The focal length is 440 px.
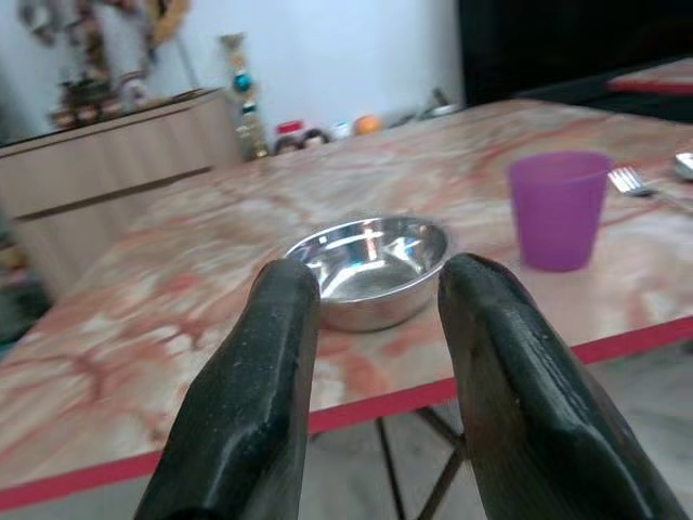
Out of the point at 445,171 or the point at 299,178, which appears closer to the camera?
the point at 445,171

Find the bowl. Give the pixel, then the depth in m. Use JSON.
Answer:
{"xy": [370, 268], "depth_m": 0.384}

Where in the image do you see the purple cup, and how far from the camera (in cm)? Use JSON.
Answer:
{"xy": [560, 207], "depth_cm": 31.9}

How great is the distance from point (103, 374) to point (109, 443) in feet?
0.302

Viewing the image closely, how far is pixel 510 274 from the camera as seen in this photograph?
0.293 feet

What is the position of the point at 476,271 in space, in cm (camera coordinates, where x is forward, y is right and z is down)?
(9.0, 2.6, 0.2)

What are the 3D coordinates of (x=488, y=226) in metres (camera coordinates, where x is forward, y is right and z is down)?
(0.451, 0.142, -0.036)

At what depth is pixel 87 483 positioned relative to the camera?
0.274m

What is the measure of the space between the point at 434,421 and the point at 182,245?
437mm

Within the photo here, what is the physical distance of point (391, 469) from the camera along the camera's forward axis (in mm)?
856

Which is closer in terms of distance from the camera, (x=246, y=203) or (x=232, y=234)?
(x=232, y=234)

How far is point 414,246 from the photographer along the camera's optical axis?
373mm

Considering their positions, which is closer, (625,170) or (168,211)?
(625,170)

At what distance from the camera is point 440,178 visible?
25.03 inches

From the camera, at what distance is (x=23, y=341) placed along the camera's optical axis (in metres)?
0.445

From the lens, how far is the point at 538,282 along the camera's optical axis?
34.5 cm

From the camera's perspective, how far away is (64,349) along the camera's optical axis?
0.411 meters

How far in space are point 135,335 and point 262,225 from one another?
25.5 cm

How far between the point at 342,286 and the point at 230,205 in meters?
0.437
